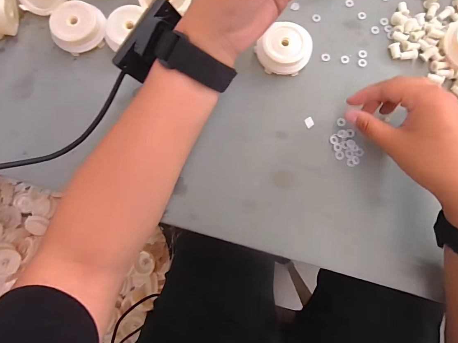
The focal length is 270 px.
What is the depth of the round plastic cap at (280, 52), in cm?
29.2
